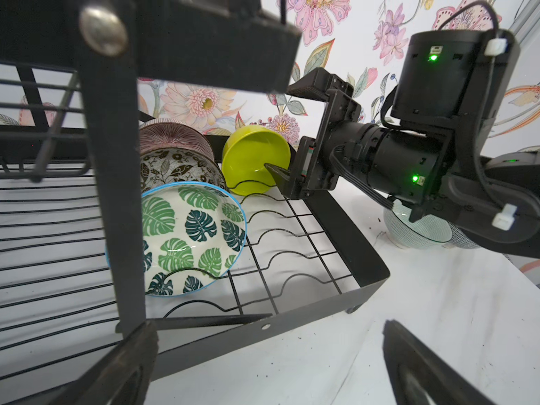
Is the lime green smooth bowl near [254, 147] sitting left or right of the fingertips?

left

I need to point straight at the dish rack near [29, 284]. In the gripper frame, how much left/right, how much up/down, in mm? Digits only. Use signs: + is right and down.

(-226, 76)

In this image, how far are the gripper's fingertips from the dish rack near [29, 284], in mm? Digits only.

261

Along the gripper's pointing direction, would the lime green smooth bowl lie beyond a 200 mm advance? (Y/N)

Y

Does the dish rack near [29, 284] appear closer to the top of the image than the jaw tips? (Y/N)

Y

